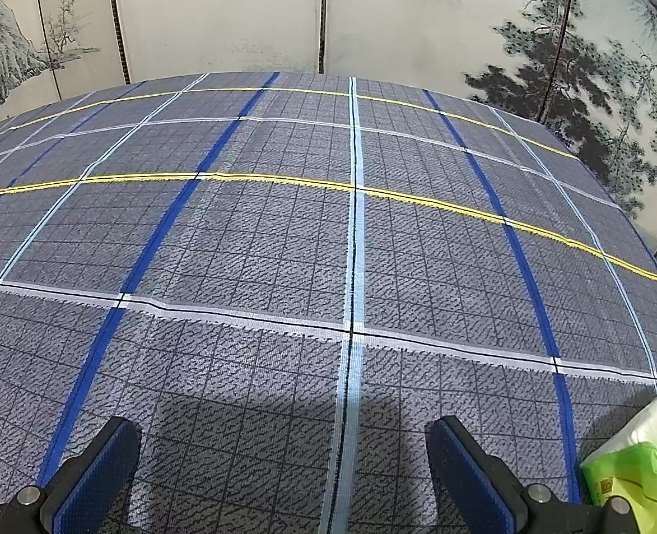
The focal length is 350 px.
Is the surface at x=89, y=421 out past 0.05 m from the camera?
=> yes
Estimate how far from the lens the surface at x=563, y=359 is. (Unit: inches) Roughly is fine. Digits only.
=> 5
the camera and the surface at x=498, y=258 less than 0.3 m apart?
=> yes
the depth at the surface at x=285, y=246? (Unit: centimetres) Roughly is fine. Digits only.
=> 17
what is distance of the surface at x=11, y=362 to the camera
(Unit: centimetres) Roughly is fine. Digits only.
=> 10
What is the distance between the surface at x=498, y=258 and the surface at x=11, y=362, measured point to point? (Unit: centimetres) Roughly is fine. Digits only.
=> 26
